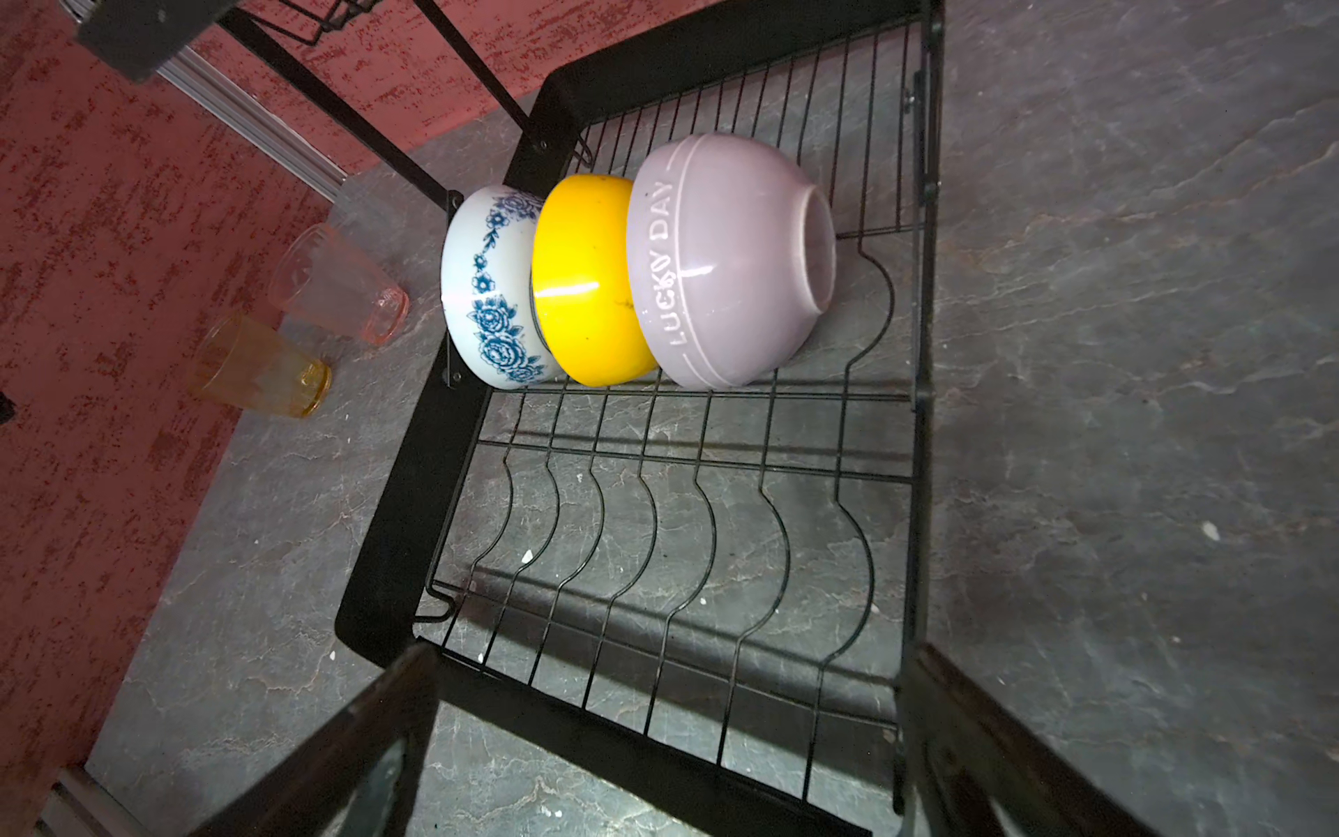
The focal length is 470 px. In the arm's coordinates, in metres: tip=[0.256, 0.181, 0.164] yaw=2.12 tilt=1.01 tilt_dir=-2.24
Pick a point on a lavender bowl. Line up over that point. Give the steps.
Lavender bowl: pixel (732, 239)
Spot straight below the gripper: (817, 662)
Gap right in the picture: about 0.011 m (measured parallel to the ground, though from here the point appears left of the landing spot)
Gap up in the picture: about 0.139 m
Picture right, in the arm's axes = (cos(yaw), sin(yaw)) = (cos(2.12), sin(2.12)) = (-0.522, 0.853)
Picture up, in the arm's axes = (-sin(yaw), cos(yaw)) = (-0.853, -0.522)
Move = gap right * picture right + gap up * picture up = 0.011 * (-0.522, 0.853) + 0.139 * (-0.853, -0.522) = (-0.124, -0.063) m
Goal = tip + move = (0.256, 0.181) + (-0.124, -0.063) = (0.132, 0.118) m
Distance to move = sqrt((-0.124)^2 + (-0.063)^2) = 0.139 m
Lined up before moving (within 0.02 m)? 0.139 >= 0.02, so no
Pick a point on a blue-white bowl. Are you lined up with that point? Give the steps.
Blue-white bowl: pixel (490, 236)
Spot straight below the gripper: (817, 662)
Gap right in the picture: about -0.116 m
Gap up in the picture: about 0.190 m
Picture right, in the arm's axes = (cos(yaw), sin(yaw)) = (cos(2.12), sin(2.12)) = (-0.522, 0.853)
Picture up, in the arm's axes = (-sin(yaw), cos(yaw)) = (-0.853, -0.522)
Move = gap right * picture right + gap up * picture up = -0.116 * (-0.522, 0.853) + 0.190 * (-0.853, -0.522) = (-0.102, -0.198) m
Goal = tip + move = (0.256, 0.181) + (-0.102, -0.198) = (0.154, -0.017) m
Distance to move = sqrt((-0.102)^2 + (-0.198)^2) = 0.223 m
Lined up (within 0.02 m)? 0.223 >= 0.02, so no
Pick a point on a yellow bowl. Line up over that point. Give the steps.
Yellow bowl: pixel (583, 291)
Spot straight below the gripper: (817, 662)
Gap right in the picture: about -0.065 m
Gap up in the picture: about 0.147 m
Picture right, in the arm's axes = (cos(yaw), sin(yaw)) = (cos(2.12), sin(2.12)) = (-0.522, 0.853)
Picture up, in the arm's axes = (-sin(yaw), cos(yaw)) = (-0.853, -0.522)
Move = gap right * picture right + gap up * picture up = -0.065 * (-0.522, 0.853) + 0.147 * (-0.853, -0.522) = (-0.091, -0.132) m
Goal = tip + move = (0.256, 0.181) + (-0.091, -0.132) = (0.165, 0.049) m
Distance to move = sqrt((-0.091)^2 + (-0.132)^2) = 0.160 m
Lined up before moving (within 0.02 m)? 0.160 >= 0.02, so no
